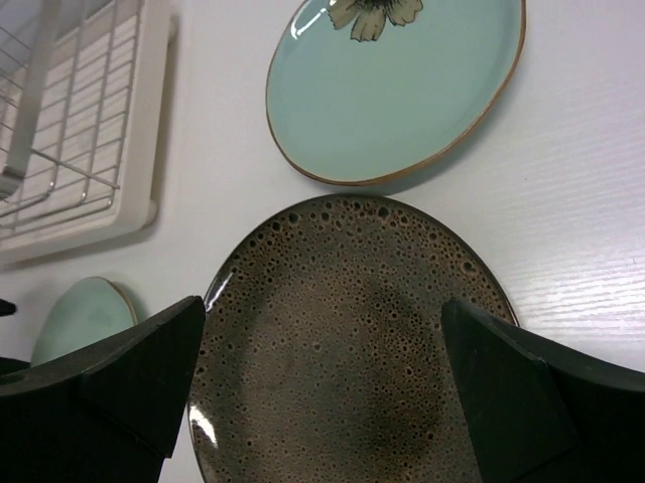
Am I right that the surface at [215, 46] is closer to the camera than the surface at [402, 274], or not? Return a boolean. false
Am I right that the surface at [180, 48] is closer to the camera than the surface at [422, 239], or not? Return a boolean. false
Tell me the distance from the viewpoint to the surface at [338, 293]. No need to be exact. about 27 centimetres
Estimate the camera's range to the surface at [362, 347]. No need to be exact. about 25 centimetres
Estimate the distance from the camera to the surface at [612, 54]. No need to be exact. about 22 centimetres
